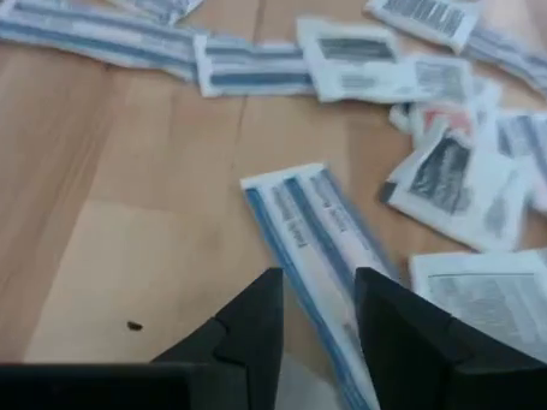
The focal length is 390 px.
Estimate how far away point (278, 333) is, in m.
0.09
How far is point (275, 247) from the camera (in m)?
0.12
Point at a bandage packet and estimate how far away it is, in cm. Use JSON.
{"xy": [360, 71], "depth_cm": 17.2}
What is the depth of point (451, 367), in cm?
5.8
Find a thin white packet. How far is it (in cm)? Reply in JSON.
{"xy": [436, 19], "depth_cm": 21.2}
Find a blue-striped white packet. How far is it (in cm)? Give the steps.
Position in the image: (250, 70)
Edges: (198, 66), (305, 63)
Size in pixels = sqrt((305 - 198)^2 + (66 - 63)^2) = 107 px
Real size: about 4.6 cm
Distance = focal length * real size / size in pixels = 390 * 4.6 / 107 = 16.8 cm
